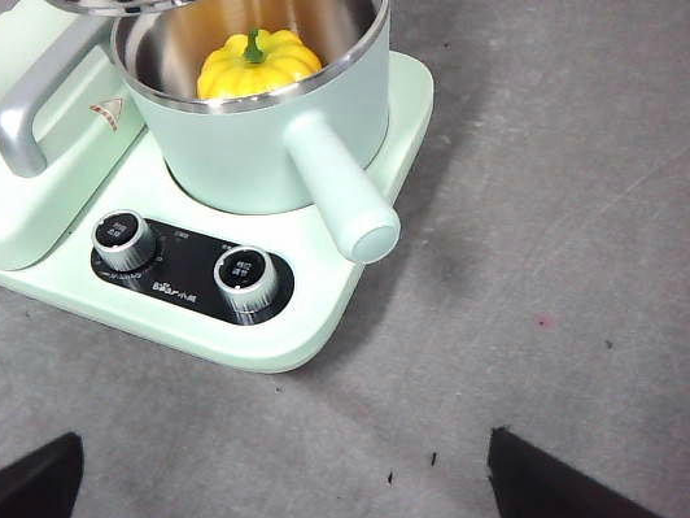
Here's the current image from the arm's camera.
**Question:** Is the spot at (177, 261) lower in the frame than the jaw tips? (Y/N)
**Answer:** N

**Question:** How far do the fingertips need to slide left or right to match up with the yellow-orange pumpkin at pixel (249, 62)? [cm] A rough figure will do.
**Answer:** 2 centimetres left

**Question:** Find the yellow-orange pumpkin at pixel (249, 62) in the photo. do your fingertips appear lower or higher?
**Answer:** lower

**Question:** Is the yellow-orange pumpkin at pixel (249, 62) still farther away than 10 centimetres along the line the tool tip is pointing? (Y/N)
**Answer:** Y

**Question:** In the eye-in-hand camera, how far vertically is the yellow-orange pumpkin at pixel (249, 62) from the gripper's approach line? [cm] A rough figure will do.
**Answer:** 8 centimetres up

